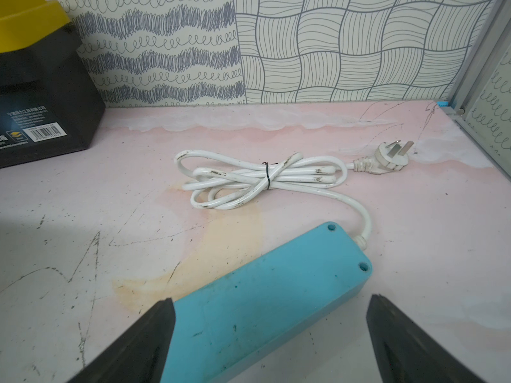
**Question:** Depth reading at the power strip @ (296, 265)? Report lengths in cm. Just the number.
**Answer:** 16

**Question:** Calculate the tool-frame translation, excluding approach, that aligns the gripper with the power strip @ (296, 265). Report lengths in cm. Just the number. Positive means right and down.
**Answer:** [2, 3]

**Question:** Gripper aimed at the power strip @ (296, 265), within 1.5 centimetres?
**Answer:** no

